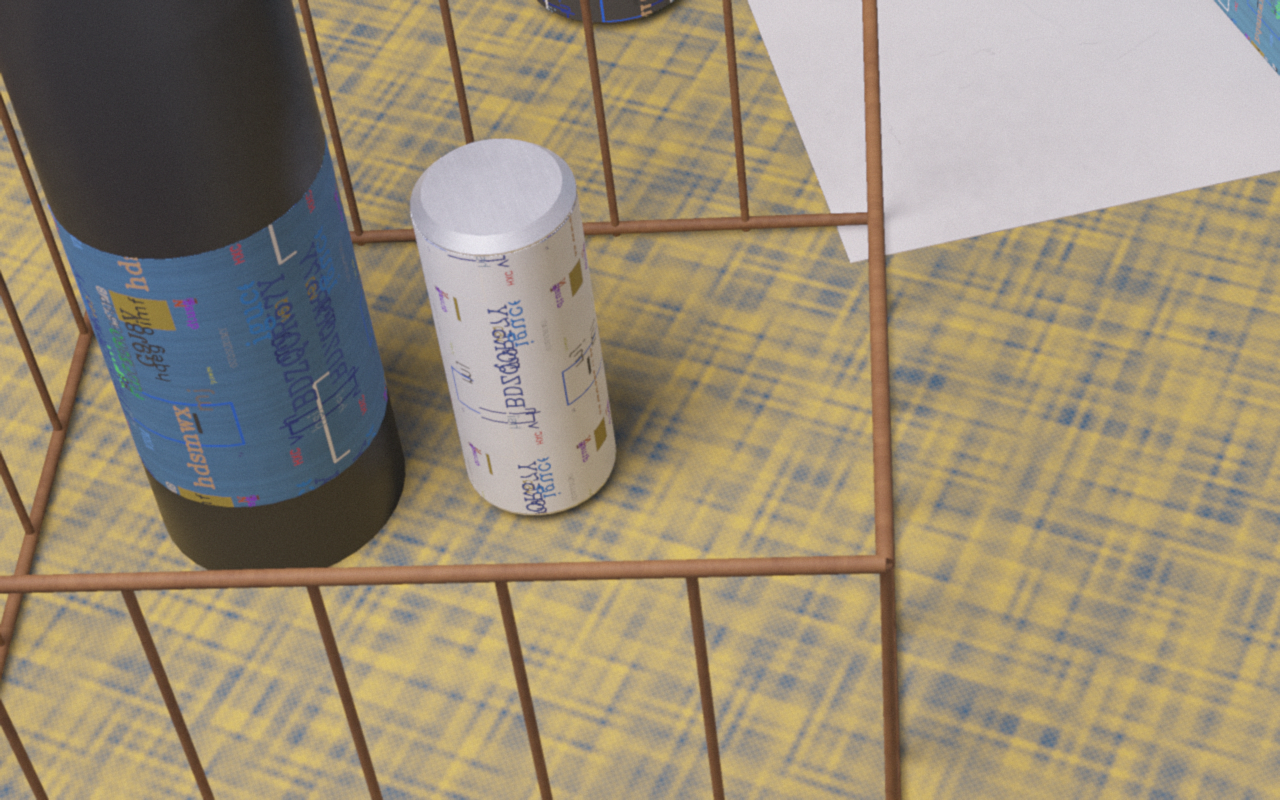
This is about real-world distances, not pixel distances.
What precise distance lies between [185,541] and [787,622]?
0.210 metres

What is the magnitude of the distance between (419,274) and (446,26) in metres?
0.111

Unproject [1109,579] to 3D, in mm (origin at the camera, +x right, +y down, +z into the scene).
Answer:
(156, 60, 828)

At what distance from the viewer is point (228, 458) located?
32.01 inches

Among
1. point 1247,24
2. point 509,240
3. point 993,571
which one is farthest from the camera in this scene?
point 1247,24

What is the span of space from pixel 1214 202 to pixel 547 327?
290 millimetres

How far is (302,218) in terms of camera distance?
0.763m

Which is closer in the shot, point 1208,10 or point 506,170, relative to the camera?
point 506,170

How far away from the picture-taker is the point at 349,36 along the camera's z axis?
3.478 feet

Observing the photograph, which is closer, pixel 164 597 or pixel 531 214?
pixel 531 214

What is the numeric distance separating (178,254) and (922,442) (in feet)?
0.909

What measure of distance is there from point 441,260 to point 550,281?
0.115 ft

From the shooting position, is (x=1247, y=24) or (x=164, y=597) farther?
(x=1247, y=24)

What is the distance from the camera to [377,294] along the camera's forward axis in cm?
95.2

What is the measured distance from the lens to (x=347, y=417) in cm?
82.6

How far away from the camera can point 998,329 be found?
91.0cm

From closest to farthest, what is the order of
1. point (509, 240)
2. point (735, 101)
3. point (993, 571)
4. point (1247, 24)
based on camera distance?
point (509, 240)
point (993, 571)
point (735, 101)
point (1247, 24)

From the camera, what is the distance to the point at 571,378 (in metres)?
0.823

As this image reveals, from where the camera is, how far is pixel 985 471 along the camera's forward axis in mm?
865

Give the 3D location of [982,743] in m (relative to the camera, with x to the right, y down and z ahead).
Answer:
(0.108, 0.109, 0.789)

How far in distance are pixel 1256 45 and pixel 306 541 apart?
0.433 m

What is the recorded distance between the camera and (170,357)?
30.68 inches

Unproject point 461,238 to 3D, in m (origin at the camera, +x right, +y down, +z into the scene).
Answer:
(-0.055, -0.050, 0.773)
